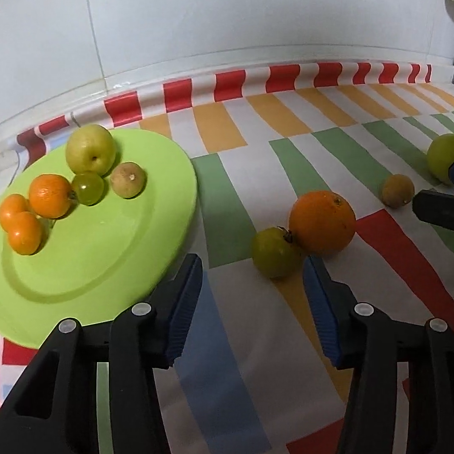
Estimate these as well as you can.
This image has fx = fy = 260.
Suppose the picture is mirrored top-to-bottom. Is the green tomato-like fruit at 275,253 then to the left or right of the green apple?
Left.

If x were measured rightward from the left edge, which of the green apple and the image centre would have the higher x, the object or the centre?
The object.

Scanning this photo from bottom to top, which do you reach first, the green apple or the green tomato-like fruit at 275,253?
The green tomato-like fruit.

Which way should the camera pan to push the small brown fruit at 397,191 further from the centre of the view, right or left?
Left.

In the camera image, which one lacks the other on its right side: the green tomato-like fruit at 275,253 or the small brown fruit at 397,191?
The small brown fruit.

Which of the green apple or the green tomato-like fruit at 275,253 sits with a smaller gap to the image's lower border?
The green tomato-like fruit.

